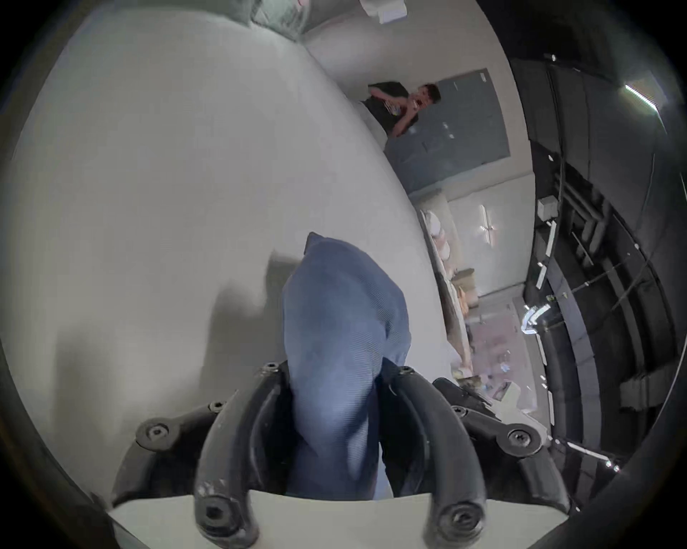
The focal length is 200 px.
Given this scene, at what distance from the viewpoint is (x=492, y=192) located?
2749 mm

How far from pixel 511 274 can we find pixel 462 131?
164.58 inches

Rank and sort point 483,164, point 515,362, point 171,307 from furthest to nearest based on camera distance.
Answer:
point 515,362, point 483,164, point 171,307

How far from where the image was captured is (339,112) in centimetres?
57.8

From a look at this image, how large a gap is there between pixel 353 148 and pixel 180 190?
543 millimetres

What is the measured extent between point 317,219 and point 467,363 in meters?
4.583

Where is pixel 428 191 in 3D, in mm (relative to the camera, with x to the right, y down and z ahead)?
(1371, -1360, 2972)

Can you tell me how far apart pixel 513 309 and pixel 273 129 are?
7931 mm

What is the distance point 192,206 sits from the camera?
0.111m

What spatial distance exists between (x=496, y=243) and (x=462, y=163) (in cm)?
214.0

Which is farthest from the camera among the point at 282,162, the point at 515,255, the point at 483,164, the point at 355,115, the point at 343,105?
the point at 515,255

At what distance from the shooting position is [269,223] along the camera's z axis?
0.569 feet

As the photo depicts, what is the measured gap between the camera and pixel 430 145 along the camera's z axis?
2380 mm

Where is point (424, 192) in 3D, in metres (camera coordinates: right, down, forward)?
(1.324, -1.342, 3.003)

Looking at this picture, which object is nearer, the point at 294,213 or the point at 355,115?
the point at 294,213

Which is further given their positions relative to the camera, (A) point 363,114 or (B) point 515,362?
(B) point 515,362

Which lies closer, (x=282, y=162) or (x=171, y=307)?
(x=171, y=307)

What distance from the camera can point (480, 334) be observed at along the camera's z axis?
634.6 cm

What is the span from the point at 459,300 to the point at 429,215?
8.939ft

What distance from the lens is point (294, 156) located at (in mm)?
239

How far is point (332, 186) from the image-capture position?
1.023 feet

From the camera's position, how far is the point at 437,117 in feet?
6.629

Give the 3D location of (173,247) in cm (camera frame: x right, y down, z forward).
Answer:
(-10.4, -1.6, 9.5)
